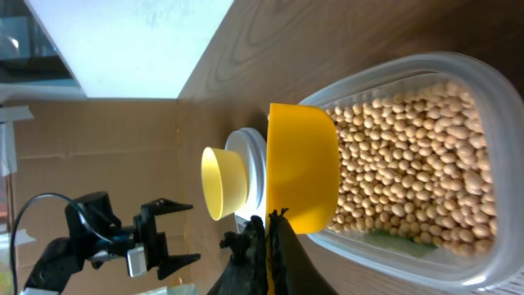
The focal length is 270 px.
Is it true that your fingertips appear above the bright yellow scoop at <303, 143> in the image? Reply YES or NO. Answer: NO
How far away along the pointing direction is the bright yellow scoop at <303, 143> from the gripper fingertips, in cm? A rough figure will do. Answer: 3 centimetres
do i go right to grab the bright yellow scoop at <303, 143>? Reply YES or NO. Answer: YES
